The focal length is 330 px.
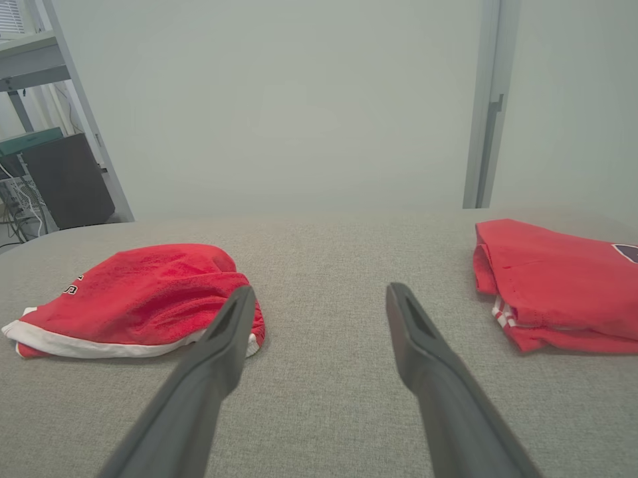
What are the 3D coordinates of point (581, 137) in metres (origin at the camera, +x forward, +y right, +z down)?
(0.727, 0.573, -0.222)

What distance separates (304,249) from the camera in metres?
0.427

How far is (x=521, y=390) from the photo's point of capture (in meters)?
0.225

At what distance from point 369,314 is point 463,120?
625 millimetres

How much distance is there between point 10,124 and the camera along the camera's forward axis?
2431mm

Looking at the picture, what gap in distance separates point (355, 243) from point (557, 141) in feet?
2.005

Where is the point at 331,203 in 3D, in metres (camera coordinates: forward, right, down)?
(0.895, 0.031, -0.094)

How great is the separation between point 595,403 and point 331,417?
0.181 meters

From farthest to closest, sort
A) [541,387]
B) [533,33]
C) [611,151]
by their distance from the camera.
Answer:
[611,151]
[533,33]
[541,387]

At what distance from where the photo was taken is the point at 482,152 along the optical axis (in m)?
0.776

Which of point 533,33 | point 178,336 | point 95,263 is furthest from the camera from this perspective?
point 533,33

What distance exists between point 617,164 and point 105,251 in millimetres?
1041

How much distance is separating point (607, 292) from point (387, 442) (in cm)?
21.0

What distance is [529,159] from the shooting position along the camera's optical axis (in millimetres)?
765

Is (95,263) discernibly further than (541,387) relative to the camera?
Yes

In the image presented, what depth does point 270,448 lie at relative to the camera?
211 millimetres

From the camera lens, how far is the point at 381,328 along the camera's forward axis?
286mm

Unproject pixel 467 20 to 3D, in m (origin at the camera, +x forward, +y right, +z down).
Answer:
(0.676, 0.294, -0.434)

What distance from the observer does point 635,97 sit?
2.223ft

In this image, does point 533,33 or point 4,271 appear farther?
point 533,33

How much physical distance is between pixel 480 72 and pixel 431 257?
0.535 metres

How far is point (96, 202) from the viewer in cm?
184.3
